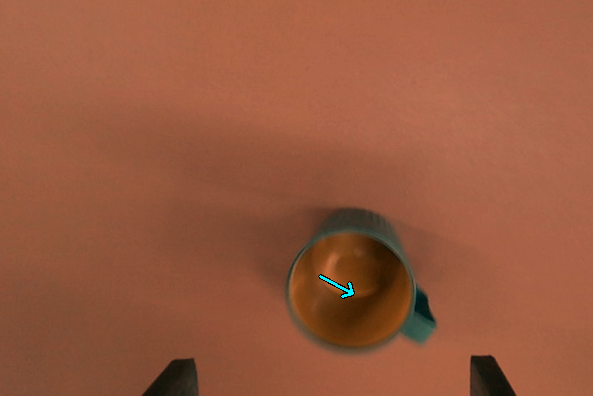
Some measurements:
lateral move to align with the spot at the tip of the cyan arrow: 3 mm to the right
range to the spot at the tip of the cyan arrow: 370 mm
